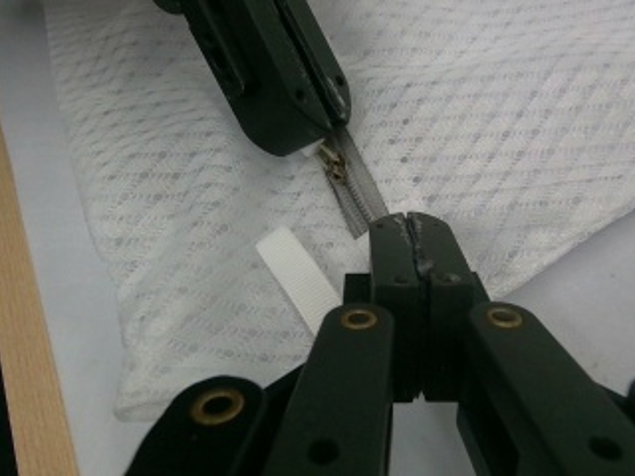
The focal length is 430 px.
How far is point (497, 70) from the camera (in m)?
0.140
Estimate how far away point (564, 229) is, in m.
0.114
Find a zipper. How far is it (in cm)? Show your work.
Location: (350, 179)
Edge pixels: (331, 190), (367, 172)
Apparent span = √((367 − 331)² + (190 − 172)²) = 40 px
Actual span ≈ 1.2 cm
Distance = focal length × actual span ÷ apparent span = 430 × 1.2 ÷ 40 = 12.9 cm
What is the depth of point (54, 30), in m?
0.183
